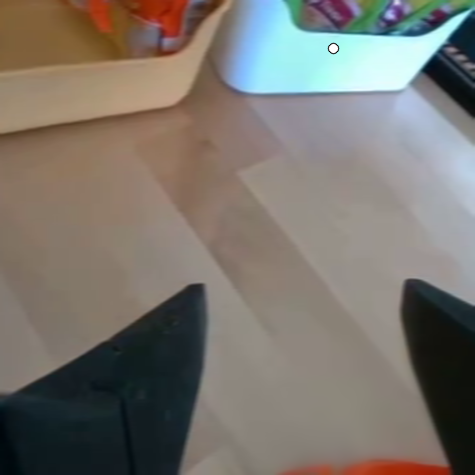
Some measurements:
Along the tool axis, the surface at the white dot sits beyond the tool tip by 23.4 cm.
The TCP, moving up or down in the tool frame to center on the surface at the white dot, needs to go 6.7 cm up.
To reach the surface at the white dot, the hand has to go right.
